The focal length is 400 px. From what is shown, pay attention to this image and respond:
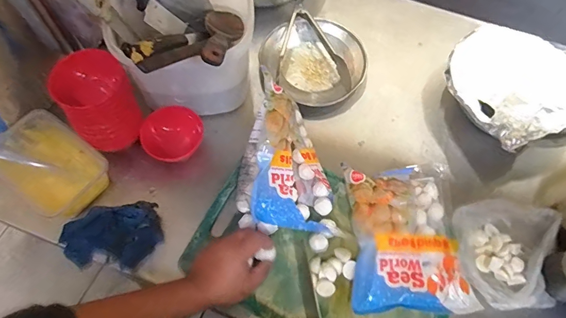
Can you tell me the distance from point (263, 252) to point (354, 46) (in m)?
0.43

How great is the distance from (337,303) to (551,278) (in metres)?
0.31

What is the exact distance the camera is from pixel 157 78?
2.114 ft

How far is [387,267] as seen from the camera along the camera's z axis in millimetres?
598

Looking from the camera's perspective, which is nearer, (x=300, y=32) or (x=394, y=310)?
(x=394, y=310)

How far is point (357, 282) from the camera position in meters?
0.61

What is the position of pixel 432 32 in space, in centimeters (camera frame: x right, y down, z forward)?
(31.8, -27.0, 85.1)

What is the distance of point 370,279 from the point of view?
1.958ft

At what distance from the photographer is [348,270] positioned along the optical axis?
2.085 ft

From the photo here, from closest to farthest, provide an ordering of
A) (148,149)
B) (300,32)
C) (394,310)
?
(394,310)
(148,149)
(300,32)

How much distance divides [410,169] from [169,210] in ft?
1.35

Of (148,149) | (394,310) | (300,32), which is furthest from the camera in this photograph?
(300,32)

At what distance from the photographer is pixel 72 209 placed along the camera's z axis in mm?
620

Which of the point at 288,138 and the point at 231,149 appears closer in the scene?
the point at 288,138

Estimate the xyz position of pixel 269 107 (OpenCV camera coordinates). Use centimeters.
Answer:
(-2.0, -7.8, 60.2)

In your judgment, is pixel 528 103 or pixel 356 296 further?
pixel 528 103

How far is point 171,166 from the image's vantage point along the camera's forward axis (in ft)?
2.24

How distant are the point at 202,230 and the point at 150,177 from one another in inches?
5.20

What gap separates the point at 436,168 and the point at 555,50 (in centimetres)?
33.9

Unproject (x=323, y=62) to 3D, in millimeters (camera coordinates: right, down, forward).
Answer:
(82, -195, 806)

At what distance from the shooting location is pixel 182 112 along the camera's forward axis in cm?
70.0

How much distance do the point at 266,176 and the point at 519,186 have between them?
455 mm

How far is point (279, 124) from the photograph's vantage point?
0.61m
